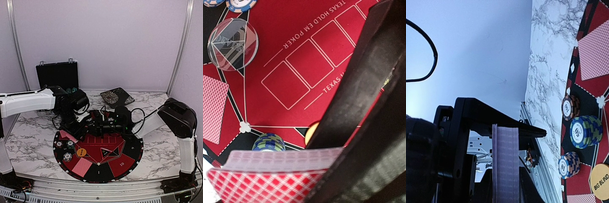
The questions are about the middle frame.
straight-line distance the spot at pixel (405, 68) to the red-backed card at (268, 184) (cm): 4
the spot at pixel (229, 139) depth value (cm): 17
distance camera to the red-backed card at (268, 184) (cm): 3
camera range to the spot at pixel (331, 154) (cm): 4
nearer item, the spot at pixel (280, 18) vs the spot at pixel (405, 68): spot at pixel (405, 68)
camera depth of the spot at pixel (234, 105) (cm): 16
